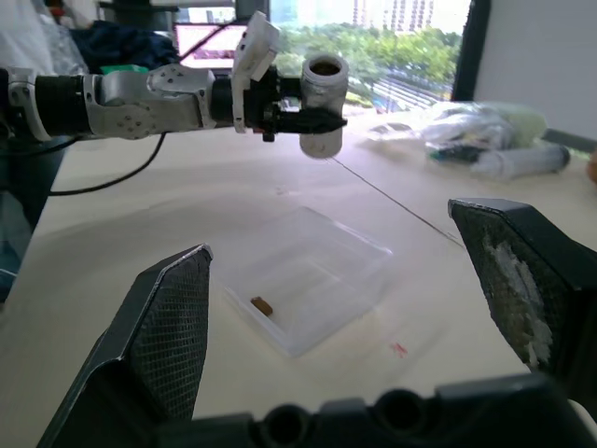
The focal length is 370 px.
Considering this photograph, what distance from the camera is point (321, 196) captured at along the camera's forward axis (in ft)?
1.463

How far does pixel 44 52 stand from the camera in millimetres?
1001

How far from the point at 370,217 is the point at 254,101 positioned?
171 mm

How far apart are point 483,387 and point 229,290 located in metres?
0.267

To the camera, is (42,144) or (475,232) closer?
(475,232)

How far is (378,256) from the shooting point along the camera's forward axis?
0.339 meters

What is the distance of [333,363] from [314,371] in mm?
14

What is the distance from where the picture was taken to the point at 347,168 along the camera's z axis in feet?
1.781

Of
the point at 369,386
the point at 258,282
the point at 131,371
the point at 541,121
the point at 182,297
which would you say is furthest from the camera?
the point at 541,121

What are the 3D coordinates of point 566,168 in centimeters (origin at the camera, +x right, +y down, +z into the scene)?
(43.7, -8.8, 57.9)

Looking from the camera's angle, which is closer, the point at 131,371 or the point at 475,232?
the point at 131,371

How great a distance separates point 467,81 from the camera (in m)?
0.871

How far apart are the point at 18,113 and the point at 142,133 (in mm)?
105

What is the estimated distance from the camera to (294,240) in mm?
359

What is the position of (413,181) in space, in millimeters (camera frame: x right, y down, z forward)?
(165, -58, 507)

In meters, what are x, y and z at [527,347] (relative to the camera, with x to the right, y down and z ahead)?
(0.044, 0.024, 0.069)

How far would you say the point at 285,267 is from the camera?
1.077 feet

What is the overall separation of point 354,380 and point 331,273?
105 mm

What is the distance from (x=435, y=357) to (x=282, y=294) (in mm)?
123

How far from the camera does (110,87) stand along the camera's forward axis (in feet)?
1.099

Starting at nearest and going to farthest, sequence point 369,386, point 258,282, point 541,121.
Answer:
1. point 369,386
2. point 258,282
3. point 541,121

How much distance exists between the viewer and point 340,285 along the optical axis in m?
0.310
